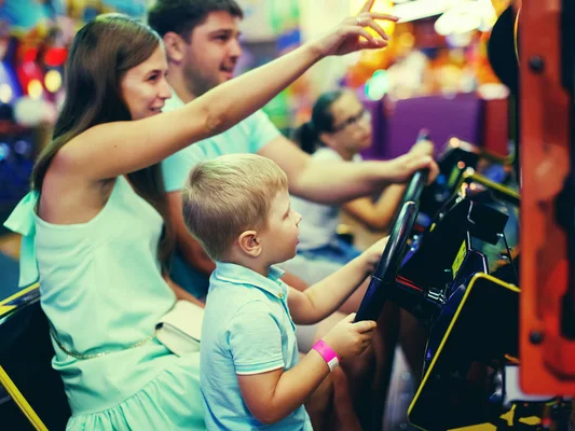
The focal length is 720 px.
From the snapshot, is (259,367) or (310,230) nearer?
(259,367)

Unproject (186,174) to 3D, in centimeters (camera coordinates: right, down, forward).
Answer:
(-30, -12, 214)

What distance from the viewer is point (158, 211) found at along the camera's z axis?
76.4 inches

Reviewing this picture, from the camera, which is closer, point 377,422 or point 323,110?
point 377,422

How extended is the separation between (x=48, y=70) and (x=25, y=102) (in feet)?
2.24

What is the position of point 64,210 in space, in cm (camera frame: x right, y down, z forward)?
(-53, -1, 170)

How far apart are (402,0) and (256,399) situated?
5.81 metres

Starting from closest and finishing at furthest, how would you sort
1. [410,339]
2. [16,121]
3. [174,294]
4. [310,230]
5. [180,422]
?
[180,422] → [174,294] → [410,339] → [310,230] → [16,121]

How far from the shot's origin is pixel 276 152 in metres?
2.53

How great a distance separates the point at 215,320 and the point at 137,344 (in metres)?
0.40

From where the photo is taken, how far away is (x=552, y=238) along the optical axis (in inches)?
37.2

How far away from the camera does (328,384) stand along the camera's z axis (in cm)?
169

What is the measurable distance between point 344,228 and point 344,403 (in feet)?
5.73

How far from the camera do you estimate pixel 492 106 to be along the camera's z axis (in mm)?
5145

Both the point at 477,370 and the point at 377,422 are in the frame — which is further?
the point at 377,422

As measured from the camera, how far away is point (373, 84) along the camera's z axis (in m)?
9.04

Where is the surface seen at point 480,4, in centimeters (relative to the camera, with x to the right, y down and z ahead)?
(162, -177, 601)

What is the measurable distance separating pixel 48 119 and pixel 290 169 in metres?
6.40

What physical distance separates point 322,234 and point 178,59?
41.0 inches

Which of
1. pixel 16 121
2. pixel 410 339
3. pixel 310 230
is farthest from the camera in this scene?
pixel 16 121

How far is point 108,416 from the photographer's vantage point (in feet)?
5.21

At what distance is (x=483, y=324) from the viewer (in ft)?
3.98

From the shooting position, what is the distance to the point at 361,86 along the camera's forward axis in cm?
957
